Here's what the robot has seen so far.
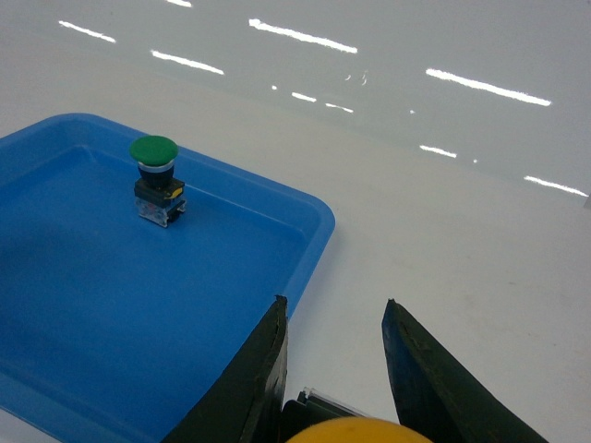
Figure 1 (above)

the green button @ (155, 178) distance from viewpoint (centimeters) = 30.8
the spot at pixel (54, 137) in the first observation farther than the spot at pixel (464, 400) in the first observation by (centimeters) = 32.2
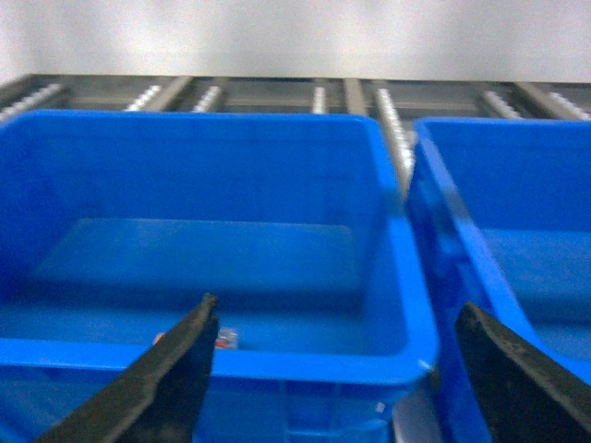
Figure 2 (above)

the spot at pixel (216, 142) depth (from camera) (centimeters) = 44.7
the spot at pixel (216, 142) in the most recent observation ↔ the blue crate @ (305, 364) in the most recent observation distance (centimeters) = 33.2
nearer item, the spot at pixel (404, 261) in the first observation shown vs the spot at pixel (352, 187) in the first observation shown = spot at pixel (404, 261) in the first observation shown
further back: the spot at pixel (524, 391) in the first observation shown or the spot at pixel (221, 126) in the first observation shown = spot at pixel (221, 126) in the first observation shown
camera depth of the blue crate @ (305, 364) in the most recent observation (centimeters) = 18.3
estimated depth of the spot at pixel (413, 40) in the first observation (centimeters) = 49.4
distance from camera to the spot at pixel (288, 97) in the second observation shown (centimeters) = 103.7
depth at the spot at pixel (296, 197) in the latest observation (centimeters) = 49.2
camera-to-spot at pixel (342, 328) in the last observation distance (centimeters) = 39.7
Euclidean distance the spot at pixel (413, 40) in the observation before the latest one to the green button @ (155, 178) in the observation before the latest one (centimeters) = 39.1
